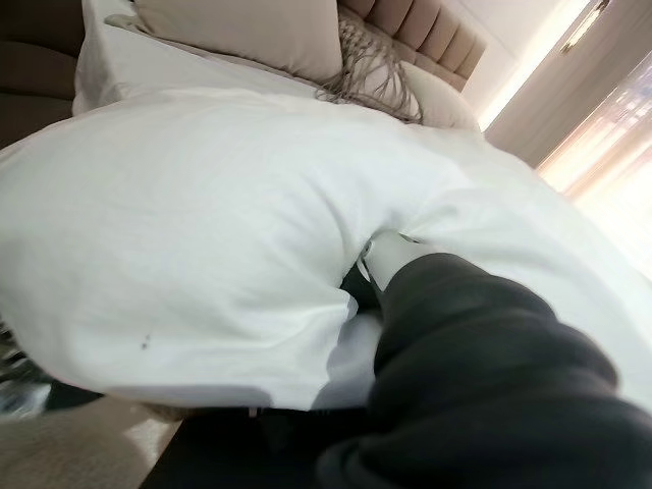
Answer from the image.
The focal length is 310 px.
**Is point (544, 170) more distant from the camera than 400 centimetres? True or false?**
false

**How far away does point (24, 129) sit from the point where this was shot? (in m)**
about 0.56 metres

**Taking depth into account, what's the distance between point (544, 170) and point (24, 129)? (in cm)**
about 295 centimetres

